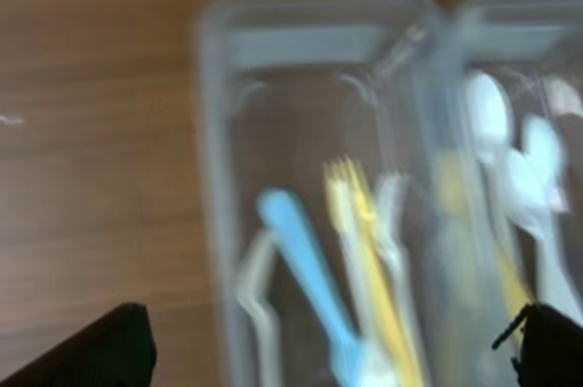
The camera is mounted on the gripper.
Input: how much further forward from the jaw tips to the blue fork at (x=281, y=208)
Output: 21.9 centimetres
Input: aim check on the blue fork, tolerance 5 centimetres
Output: No
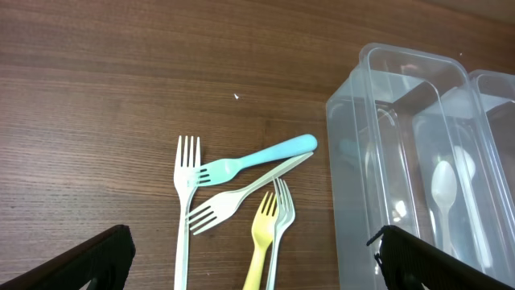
Input: how much further forward from the jaw tips to the yellow fork at (x=265, y=217)
Output: 14.5 centimetres
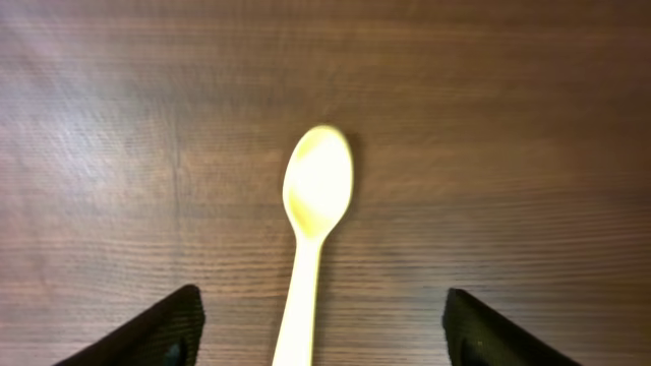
Input: how much further forward from the jaw tips to the white spoon
Output: 7.6 centimetres
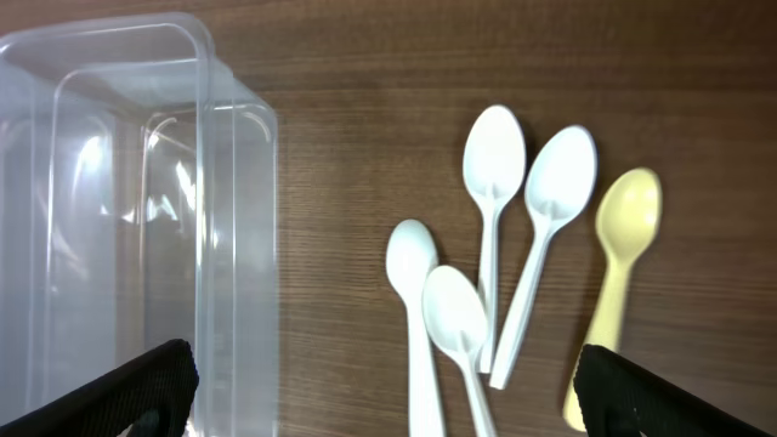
Input: how much further forward from the jaw tips to the white spoon at (x=562, y=174)
Output: 16.1 centimetres
